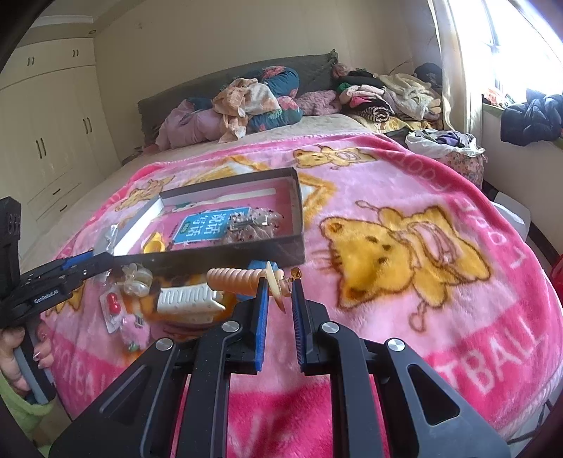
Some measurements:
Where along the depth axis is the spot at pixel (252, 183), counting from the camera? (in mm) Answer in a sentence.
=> From the lens, the spot at pixel (252, 183) is about 416 millimetres away.
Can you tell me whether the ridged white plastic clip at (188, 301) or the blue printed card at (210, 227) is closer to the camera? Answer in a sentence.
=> Looking at the ridged white plastic clip at (188, 301) and the blue printed card at (210, 227), what sits nearer the lens is the ridged white plastic clip.
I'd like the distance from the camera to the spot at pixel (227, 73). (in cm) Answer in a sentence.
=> Measured from the camera, the spot at pixel (227, 73) is 168.0 centimetres away.
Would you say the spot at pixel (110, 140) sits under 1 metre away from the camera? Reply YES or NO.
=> NO
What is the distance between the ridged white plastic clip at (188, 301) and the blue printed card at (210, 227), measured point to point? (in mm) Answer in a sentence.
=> The actual distance between the ridged white plastic clip at (188, 301) and the blue printed card at (210, 227) is close to 158 millimetres.
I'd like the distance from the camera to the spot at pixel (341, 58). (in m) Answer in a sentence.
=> The depth of the spot at pixel (341, 58) is 1.640 metres.
